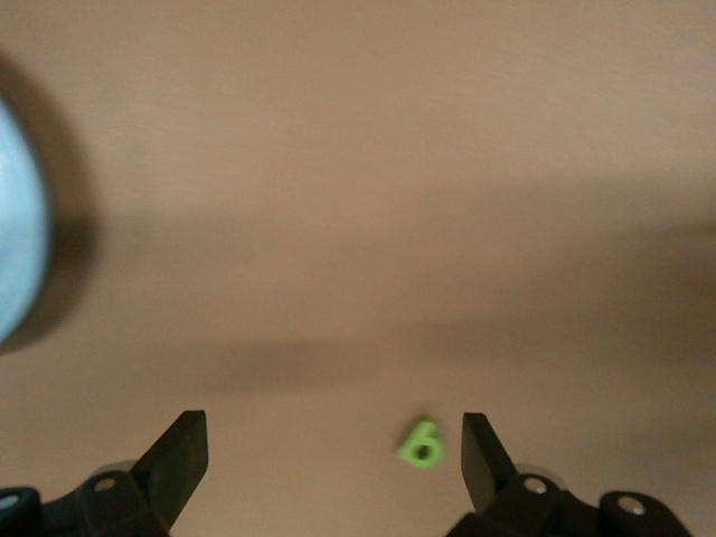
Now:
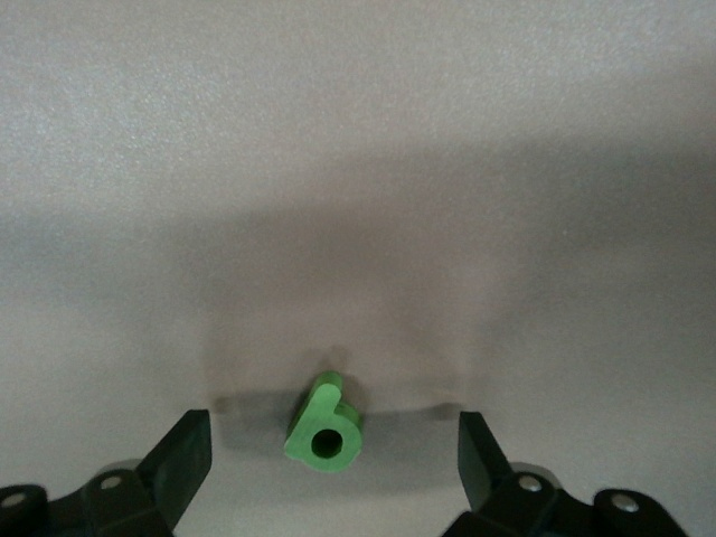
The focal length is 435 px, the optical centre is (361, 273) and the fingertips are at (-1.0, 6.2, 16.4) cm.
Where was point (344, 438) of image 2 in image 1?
[432, 449]
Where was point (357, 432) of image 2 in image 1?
[441, 447]
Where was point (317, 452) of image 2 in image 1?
[414, 456]
